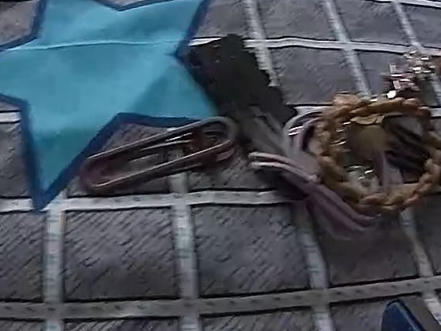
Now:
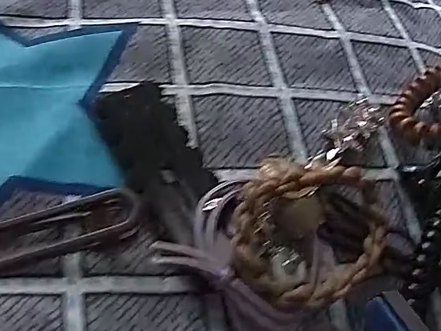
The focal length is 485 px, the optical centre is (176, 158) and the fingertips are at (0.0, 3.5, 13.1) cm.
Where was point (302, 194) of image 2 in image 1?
[371, 121]
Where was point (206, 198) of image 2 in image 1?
[289, 126]
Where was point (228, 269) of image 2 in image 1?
[315, 176]
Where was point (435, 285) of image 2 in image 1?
out of view
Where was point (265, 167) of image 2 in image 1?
[337, 100]
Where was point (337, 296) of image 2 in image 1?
[407, 203]
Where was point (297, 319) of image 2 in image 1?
[375, 222]
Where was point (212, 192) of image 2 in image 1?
[294, 121]
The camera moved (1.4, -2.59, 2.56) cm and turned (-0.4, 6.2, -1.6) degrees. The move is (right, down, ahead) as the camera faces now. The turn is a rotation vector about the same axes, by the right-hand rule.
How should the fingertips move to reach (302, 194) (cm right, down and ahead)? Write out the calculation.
Match in image 1: (371, 121)
Lens distortion: large, but it has little effect on this depth
Corrected for the turn = (371, 121) rotated by (0.4, -6.2, 1.6) degrees = (313, 124)
Parallax in y = 124 - 194 = -70 px
Pixels from centre = 124 - 158 = -34 px
Depth = (focal length × move down - pixels from centre × move ahead) / parallax = (485 × (-2.59) - (-34) × 2.56) / (-70) = (-1256.15 - (-87.04)) / (-70) = -1169.11 / (-70) = 16.7 cm
Right of the camera = (x - centre x) × depth / focal length = (302 - 176) × 16.7 / 485 = 4.3 cm
Down from the camera = (y - centre y) × depth / focal length = (194 - 158) × 16.7 / 485 = 1.2 cm
Offset = (right, down, depth) - fingertips = (4.3, 1.2, 16.7) - (0.0, 3.5, 13.1) = (4.3, -2.3, 3.6) cm
Between the fingers? no
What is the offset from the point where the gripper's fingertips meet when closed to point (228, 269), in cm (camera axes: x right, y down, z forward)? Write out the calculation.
Match in image 1: (315, 176)
Lens distortion: small
Corrected for the turn = (315, 176) rotated by (0.4, -6.2, 1.6) degrees = (259, 175)
Parallax in y = 175 - 269 = -94 px
Pixels from centre = 175 - 158 = 17 px
Depth = (focal length × move down - pixels from centre × move ahead) / parallax = (485 × (-2.59) - 17 × 2.56) / (-94) = (-1256.15 - 43.52) / (-94) = -1299.67 / (-94) = 13.8 cm
Right of the camera = (x - centre x) × depth / focal length = (228 - 176) × 13.8 / 485 = 1.5 cm
Down from the camera = (y - centre y) × depth / focal length = (269 - 158) × 13.8 / 485 = 3.2 cm
Offset = (right, down, depth) - fingertips = (1.5, 3.2, 13.8) - (0.0, 3.5, 13.1) = (1.5, -0.3, 0.7) cm
Between the fingers? maybe
